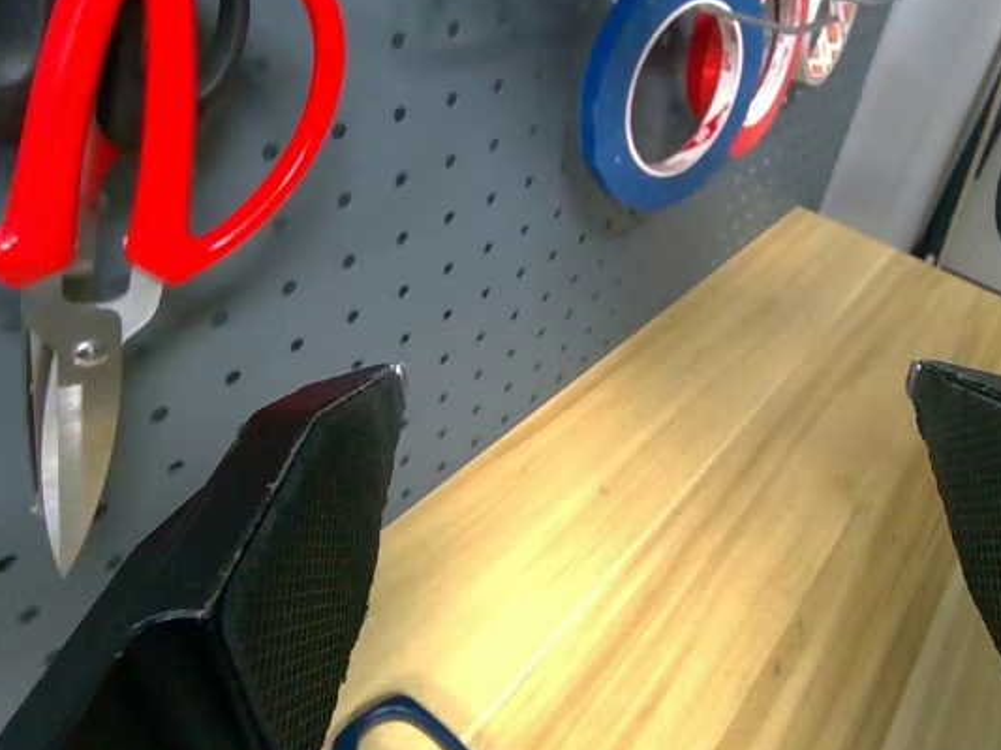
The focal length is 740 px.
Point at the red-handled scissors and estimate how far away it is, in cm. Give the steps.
Pixel: (34, 245)
Edges: (38, 67), (319, 144)
Span in pixels = sqrt((319 - 38)^2 + (144 - 67)^2) = 291 px
Real span: about 5.7 cm
Distance from the camera = focal length * real span / span in pixels = 740 * 5.7 / 291 = 14.5 cm
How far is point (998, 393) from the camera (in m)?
0.085
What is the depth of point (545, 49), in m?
0.287
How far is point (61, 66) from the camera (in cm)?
12.6
